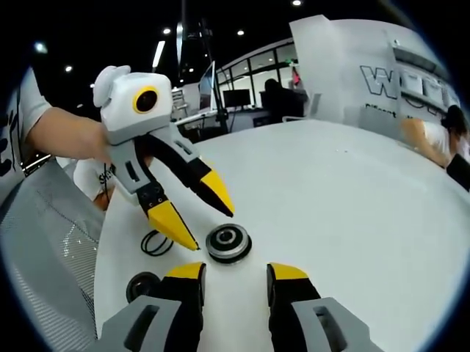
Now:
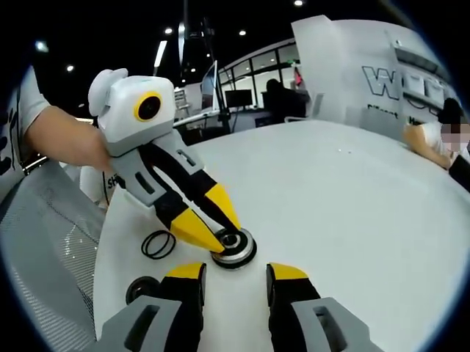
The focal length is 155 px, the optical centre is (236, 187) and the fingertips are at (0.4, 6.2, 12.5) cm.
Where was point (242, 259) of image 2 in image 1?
[237, 254]
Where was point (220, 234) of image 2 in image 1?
[217, 230]
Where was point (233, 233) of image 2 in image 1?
[229, 229]
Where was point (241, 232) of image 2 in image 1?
[236, 228]
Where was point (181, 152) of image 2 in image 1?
[178, 142]
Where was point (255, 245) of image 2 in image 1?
[250, 241]
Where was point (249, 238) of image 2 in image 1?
[244, 234]
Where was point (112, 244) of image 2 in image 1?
[112, 242]
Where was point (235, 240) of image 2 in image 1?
[230, 236]
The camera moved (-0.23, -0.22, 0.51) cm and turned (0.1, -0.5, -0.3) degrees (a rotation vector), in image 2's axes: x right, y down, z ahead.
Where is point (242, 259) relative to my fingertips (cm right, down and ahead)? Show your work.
In image 1: (237, 254)
Lens distortion: small
Without the rotation = (237, 254) rotated by (-0.1, 0.5, 0.3) degrees = (238, 254)
Disparity in y = 254 - 259 = -5 px, too small to triangulate
Depth ≈ 12.3 cm
Right of the camera ≈ 0.5 cm
Down from the camera ≈ 6.2 cm
Offset = (right, down, depth) - fingertips = (0.5, 6.2, 12.3) - (0.4, 6.2, 12.5) = (0.1, 0.0, -0.2) cm
If I closed now, would that point be between the fingertips? yes
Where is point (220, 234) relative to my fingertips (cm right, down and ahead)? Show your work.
In image 1: (217, 230)
Lens distortion: small
Without the rotation = (217, 230) rotated by (-0.1, 0.5, 0.3) degrees = (218, 230)
Disparity in y = 230 - 234 = -4 px, too small to triangulate
Depth ≈ 14.5 cm
Right of the camera ≈ -1.5 cm
Down from the camera ≈ 4.6 cm
Offset = (right, down, depth) - fingertips = (-1.5, 4.6, 14.5) - (0.4, 6.2, 12.5) = (-1.9, -1.6, 2.0) cm
If I closed now, would that point be between the fingertips? no
